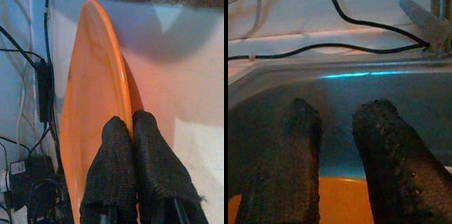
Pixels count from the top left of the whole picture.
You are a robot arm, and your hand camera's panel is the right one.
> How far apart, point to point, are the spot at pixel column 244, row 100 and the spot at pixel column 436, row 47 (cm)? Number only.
25.8
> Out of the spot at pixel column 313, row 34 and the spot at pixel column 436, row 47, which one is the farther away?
spot at pixel column 313, row 34
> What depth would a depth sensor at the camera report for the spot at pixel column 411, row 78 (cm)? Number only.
38.9
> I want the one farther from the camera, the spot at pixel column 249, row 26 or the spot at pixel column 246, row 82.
spot at pixel column 249, row 26
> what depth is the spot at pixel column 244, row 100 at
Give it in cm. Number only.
35.9
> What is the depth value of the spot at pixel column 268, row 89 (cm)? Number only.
38.9
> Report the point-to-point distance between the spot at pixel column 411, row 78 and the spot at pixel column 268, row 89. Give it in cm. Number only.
18.7
